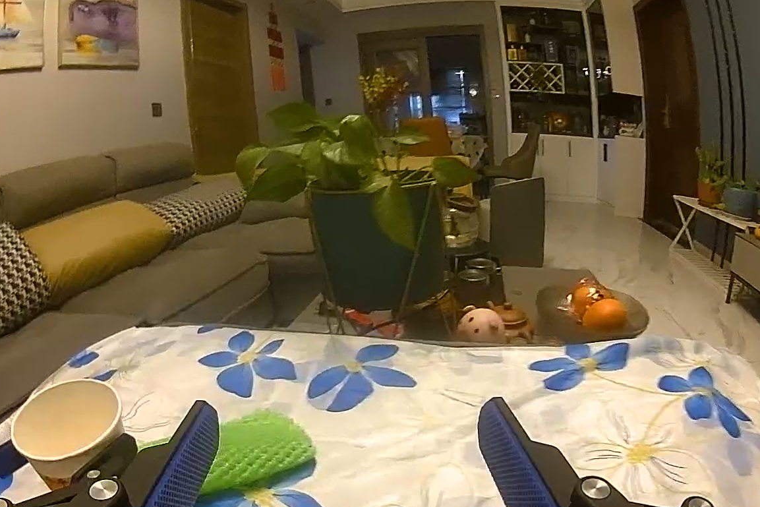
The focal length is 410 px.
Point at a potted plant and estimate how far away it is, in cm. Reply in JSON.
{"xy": [376, 213], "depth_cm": 39.2}
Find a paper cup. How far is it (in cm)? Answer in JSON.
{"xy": [68, 421], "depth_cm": 18.9}
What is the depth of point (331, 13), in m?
3.914
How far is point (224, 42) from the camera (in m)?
2.654
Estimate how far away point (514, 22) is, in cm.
352.2
